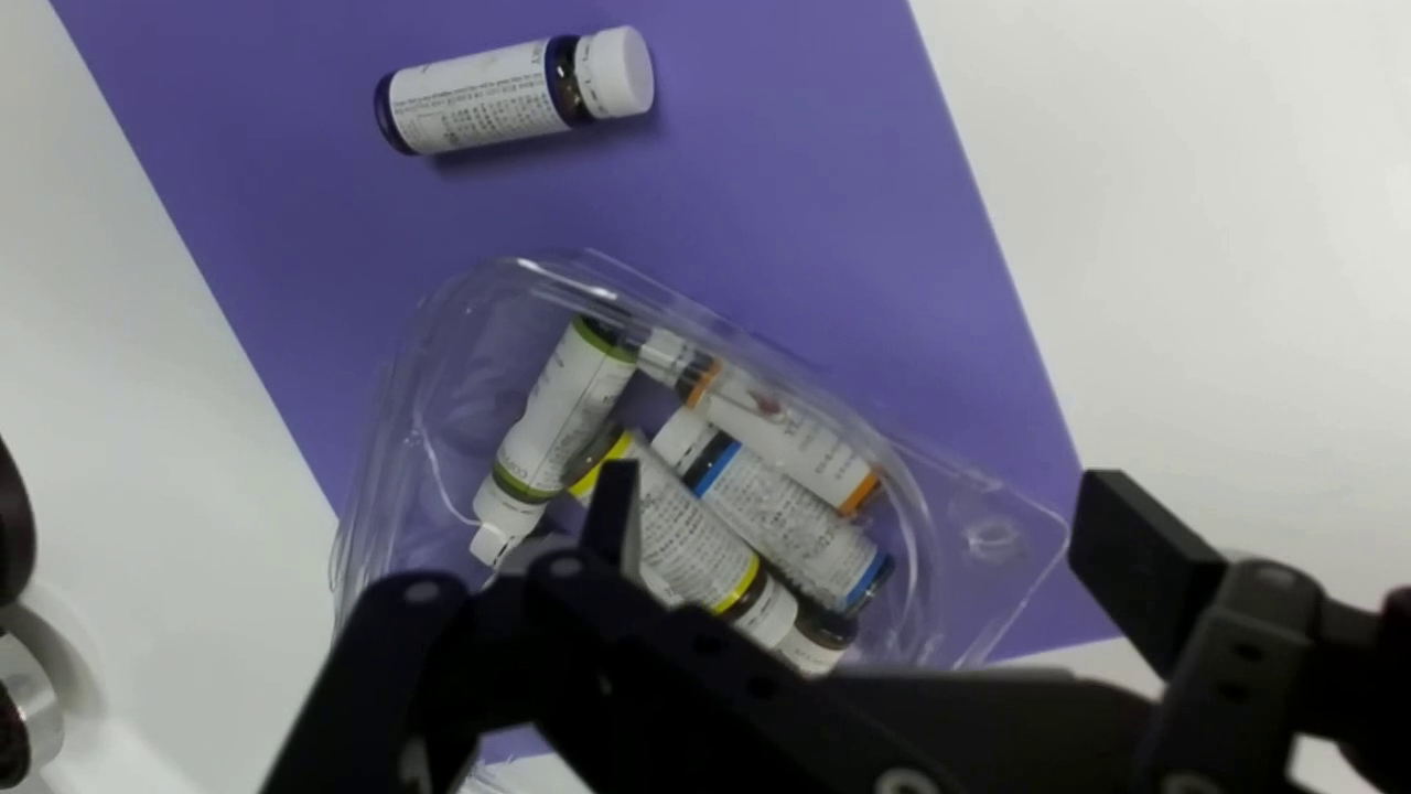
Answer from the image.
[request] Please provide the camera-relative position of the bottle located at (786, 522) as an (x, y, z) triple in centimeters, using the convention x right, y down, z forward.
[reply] (2.3, 3.6, 23.7)
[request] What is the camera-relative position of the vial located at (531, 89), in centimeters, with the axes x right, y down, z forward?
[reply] (-4.7, -8.3, 21.6)
